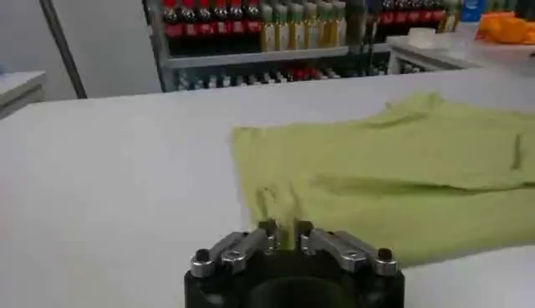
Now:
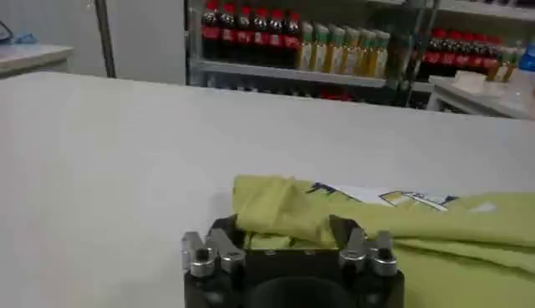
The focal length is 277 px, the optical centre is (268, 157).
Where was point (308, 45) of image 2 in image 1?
[271, 26]
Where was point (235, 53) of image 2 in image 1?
[201, 46]
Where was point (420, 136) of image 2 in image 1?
[381, 101]
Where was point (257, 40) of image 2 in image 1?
[221, 30]
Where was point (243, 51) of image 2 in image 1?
[209, 43]
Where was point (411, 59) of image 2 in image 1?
[368, 22]
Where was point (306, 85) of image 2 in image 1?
[275, 65]
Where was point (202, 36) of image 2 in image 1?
[166, 34]
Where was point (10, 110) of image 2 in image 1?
[30, 146]
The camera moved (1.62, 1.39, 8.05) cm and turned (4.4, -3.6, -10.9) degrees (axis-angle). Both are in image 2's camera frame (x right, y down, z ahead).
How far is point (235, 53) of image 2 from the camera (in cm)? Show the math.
Match in image 1: (201, 46)
Lens distortion: small
Without the rotation = (201, 46) rotated by (-4.4, 3.6, 10.9) degrees = (240, 62)
Parallax in y = 62 − 53 = 9 px, too small to triangulate
Estimated depth ≈ 125.8 cm
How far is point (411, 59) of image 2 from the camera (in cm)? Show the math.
Match in image 1: (368, 22)
Lens distortion: small
Without the rotation = (368, 22) rotated by (-4.4, 3.6, 10.9) degrees = (406, 67)
Parallax in y = 67 − 59 = 8 px, too small to triangulate
Estimated depth ≈ 119.3 cm
